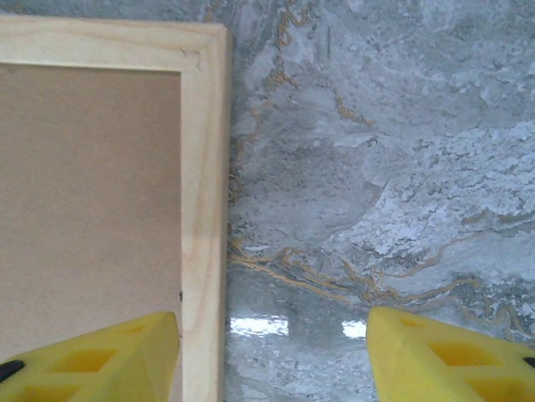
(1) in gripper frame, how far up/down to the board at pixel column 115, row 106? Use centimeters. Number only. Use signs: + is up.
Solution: 5.1
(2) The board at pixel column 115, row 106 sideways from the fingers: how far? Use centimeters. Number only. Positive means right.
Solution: -6.0
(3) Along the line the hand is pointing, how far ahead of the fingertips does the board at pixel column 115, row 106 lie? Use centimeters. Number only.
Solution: 6.1
